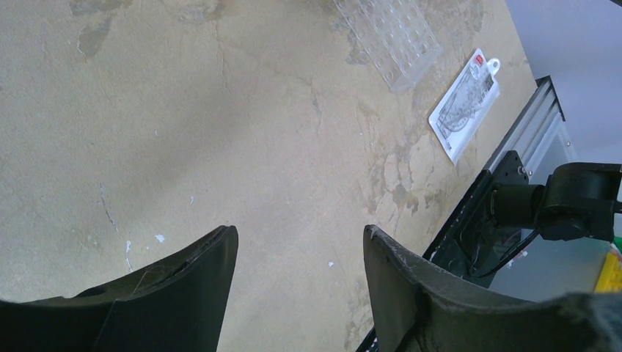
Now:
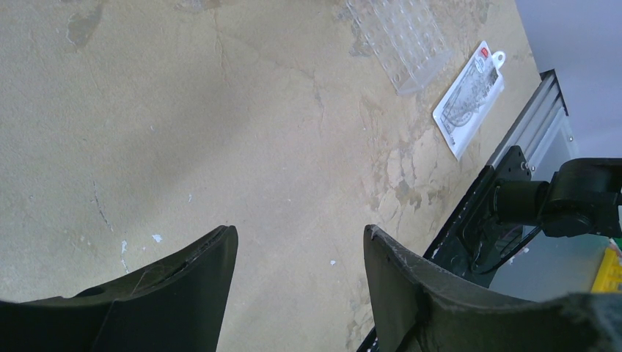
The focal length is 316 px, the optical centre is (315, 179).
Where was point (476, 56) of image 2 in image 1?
[471, 64]
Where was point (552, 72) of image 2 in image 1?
[548, 78]
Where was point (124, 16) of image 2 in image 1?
[131, 28]
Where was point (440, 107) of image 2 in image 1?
[436, 113]
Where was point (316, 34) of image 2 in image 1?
[313, 43]
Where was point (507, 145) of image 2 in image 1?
[503, 150]
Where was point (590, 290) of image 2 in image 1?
[591, 292]
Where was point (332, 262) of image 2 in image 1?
[330, 264]
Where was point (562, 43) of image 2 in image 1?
[557, 50]
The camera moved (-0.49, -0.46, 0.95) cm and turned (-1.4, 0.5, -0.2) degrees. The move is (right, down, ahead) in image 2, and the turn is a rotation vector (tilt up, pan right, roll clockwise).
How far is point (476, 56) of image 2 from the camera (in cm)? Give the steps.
Match in image 1: (471, 64)
Lens distortion: small
Without the rotation = (471, 64) rotated by (1.4, -0.5, 0.2) degrees = (469, 56)
Shift in x = 469 - 476 = -7 px, too small to triangulate
Depth ~ 45.2 cm
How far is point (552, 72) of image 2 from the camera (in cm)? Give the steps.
Match in image 1: (548, 78)
Lens distortion: small
Without the rotation = (548, 78) rotated by (1.4, -0.5, 0.2) degrees = (546, 71)
Shift in x = 546 - 552 = -6 px, too small to triangulate
Depth ~ 57.5 cm
